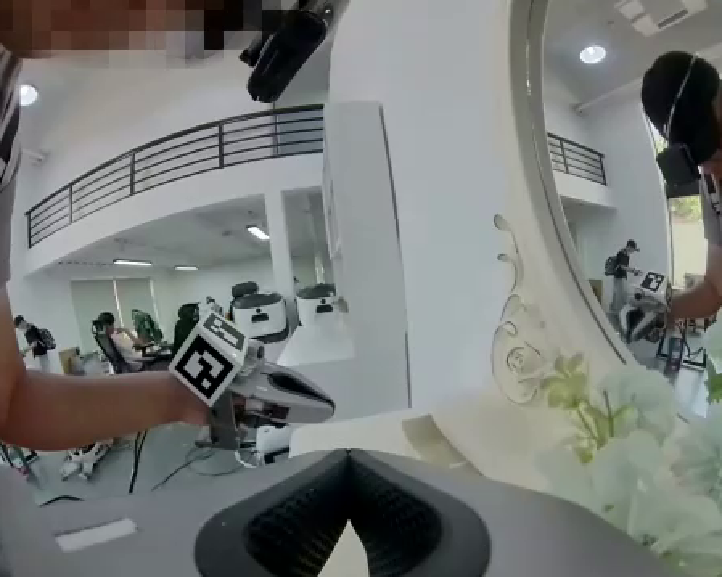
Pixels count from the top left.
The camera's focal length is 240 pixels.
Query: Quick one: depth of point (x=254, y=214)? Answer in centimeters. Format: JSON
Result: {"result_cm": 373.6}
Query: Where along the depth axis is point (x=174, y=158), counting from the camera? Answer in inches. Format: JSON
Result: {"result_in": 116.9}
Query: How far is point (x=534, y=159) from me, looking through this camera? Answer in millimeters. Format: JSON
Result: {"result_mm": 285}
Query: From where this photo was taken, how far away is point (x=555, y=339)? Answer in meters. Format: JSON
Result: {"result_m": 0.266}
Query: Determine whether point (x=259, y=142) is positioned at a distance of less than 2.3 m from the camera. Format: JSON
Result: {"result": false}
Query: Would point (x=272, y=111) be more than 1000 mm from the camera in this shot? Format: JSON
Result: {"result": true}
